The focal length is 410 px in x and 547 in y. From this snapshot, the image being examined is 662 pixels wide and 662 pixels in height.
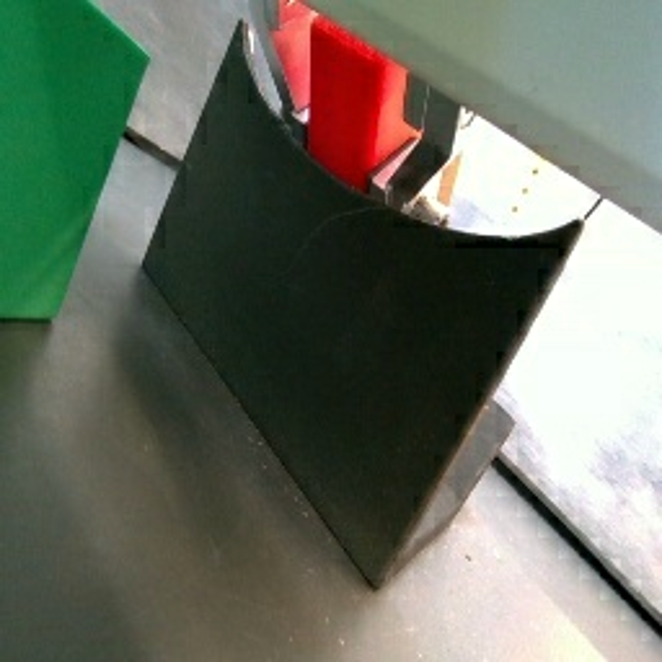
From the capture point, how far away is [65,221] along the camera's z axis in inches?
3.29

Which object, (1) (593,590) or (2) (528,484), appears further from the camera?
(2) (528,484)

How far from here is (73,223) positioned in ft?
0.281

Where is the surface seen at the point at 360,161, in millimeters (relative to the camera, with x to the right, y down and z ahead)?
(10, -36, 112)

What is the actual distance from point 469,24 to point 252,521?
0.268 ft

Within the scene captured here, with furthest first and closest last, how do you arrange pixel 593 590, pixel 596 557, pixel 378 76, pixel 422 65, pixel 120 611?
pixel 596 557 → pixel 593 590 → pixel 378 76 → pixel 422 65 → pixel 120 611

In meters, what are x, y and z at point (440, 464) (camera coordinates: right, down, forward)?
(0.026, 0.022, 0.091)

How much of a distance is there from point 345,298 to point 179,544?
0.059 m

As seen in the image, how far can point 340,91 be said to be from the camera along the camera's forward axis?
10.6cm

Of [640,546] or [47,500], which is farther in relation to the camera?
[640,546]

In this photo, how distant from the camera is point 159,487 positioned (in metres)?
0.076

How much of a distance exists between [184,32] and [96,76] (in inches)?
14.80

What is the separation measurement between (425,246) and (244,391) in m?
0.061

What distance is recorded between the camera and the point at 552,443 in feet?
0.960

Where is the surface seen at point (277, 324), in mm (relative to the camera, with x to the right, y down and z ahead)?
(-13, -2, 118)

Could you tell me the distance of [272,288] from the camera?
120 millimetres

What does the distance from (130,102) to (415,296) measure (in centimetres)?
7.0

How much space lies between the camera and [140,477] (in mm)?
75

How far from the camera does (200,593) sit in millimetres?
64

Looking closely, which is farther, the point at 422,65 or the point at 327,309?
the point at 327,309

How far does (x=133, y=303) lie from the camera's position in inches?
4.94

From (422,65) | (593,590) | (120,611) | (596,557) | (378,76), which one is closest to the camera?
(120,611)

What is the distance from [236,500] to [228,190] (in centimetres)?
7.9
